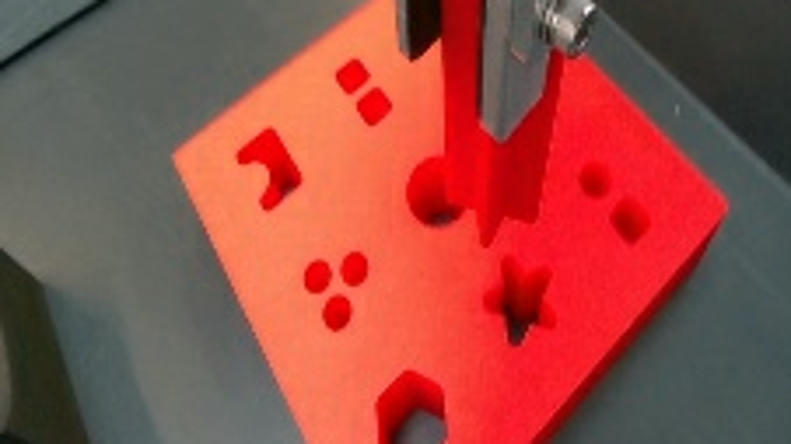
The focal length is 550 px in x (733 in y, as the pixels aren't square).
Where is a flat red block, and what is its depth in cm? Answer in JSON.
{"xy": [614, 295], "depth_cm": 27.5}
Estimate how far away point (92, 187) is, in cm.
38.5
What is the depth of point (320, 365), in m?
0.269
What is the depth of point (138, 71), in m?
0.429
